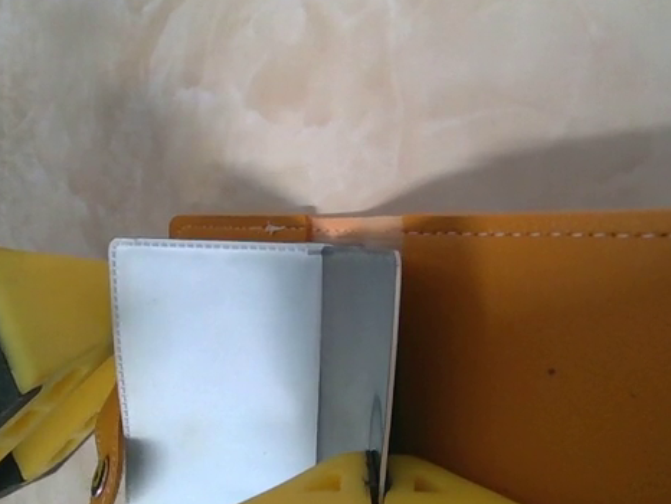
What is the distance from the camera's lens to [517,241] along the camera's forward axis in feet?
0.256

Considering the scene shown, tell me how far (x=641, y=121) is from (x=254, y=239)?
0.290 ft

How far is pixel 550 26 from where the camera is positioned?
9.3 cm

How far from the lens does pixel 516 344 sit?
76mm

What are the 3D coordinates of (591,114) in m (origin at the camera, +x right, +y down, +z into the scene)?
(0.041, -0.022, 0.088)

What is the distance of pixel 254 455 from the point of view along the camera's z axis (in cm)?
11.6

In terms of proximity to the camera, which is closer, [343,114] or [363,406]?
[363,406]

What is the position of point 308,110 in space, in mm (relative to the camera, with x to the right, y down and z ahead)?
(-6, -33, 136)

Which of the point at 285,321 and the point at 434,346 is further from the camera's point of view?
the point at 285,321

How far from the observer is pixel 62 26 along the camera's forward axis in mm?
250

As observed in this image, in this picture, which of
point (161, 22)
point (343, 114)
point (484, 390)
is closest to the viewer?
point (484, 390)

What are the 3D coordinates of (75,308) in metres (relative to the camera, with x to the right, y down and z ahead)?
(-0.060, 0.013, 0.136)

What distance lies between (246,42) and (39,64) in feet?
0.539

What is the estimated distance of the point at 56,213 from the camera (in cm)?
25.4

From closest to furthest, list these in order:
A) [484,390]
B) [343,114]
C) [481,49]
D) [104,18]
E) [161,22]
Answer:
[484,390] → [481,49] → [343,114] → [161,22] → [104,18]

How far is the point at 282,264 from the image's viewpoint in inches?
4.33

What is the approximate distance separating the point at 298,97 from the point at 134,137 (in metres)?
0.086

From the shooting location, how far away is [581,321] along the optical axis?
69 millimetres

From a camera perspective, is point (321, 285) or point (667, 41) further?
point (321, 285)

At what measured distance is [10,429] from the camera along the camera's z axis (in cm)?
12.8

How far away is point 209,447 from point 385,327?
0.189 feet

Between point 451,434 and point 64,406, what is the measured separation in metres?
0.124

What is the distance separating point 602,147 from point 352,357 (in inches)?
2.08
